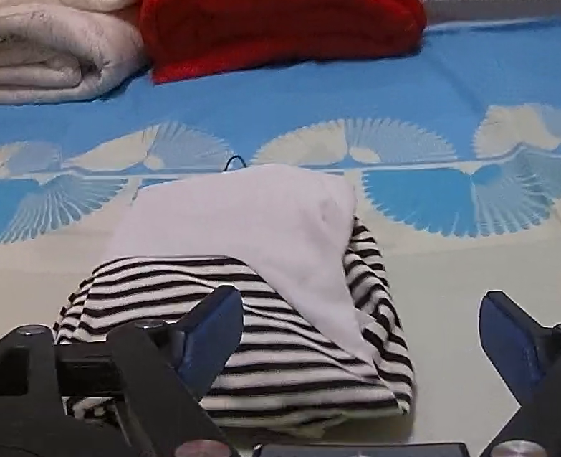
From the camera's viewpoint, the closer of pixel (492,224) and pixel (170,72) is pixel (492,224).
The range from the camera to pixel (428,59) is nine hundred ninety millimetres.
The scene depth at pixel (43,166) is eight hundred fourteen millimetres.
Of pixel (391,75) and pixel (78,371), the lower depth value goes to pixel (78,371).
From the viewpoint of this photo, pixel (264,1) is nine hundred sixty-five millimetres away.
